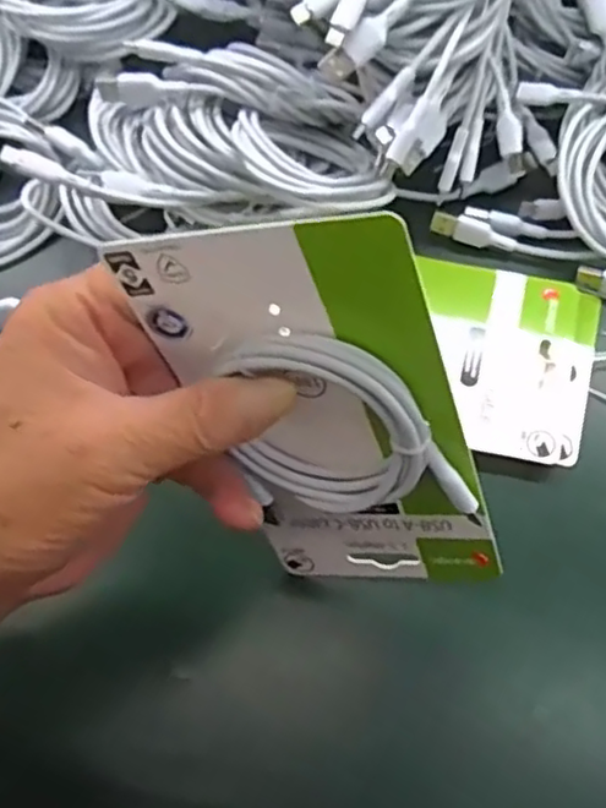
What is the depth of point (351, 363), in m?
0.28
